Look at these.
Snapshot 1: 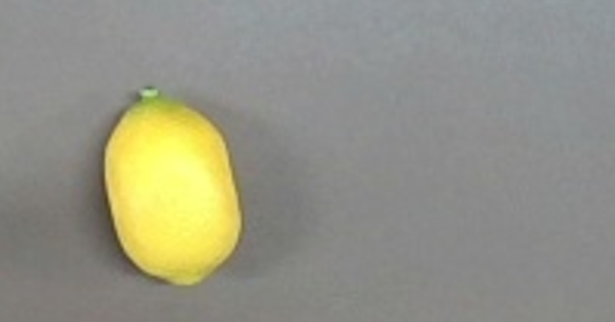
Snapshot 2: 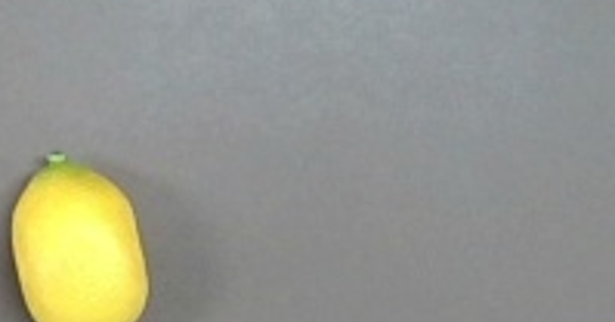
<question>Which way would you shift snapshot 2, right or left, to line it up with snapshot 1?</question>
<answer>right</answer>
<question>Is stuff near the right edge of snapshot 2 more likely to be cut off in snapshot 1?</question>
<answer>yes</answer>
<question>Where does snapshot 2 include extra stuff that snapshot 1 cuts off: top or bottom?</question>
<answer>top</answer>
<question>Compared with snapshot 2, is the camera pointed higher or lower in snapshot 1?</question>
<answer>lower</answer>
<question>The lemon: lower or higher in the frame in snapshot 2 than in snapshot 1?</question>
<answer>lower</answer>
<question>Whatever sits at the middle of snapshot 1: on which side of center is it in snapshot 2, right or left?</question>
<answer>left</answer>
